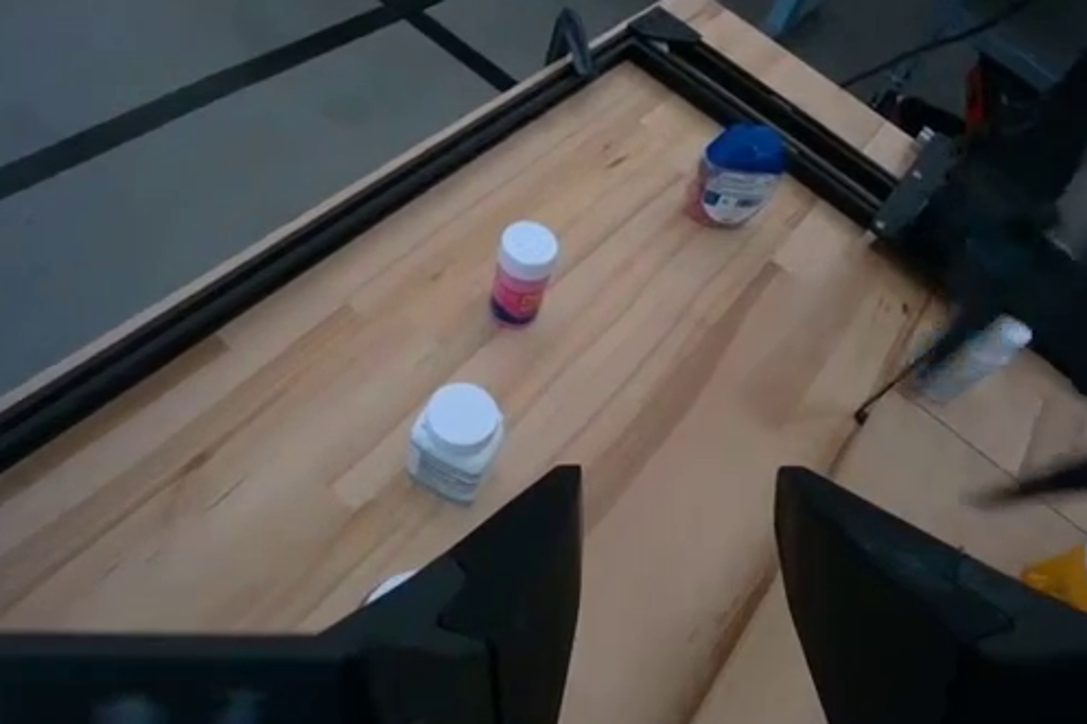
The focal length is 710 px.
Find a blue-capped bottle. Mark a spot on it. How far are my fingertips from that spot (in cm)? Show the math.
Where the fingertips would meet: pixel (687, 505), depth ≈ 11.0 cm
Blue-capped bottle: pixel (744, 154), depth ≈ 58.3 cm
Forward = object depth - fingertip depth = 58.3 - 11.0 = 47.3 cm
Right of the fingertips ≈ 9.1 cm
Down from the fingertips ≈ -20.6 cm
Total distance = √(forward² + right² + down²) = √(47.3² + 9.1² + (-20.6)²) = 52.4 cm
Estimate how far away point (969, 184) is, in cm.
30.3
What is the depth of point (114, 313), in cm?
134.7
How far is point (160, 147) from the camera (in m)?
1.568
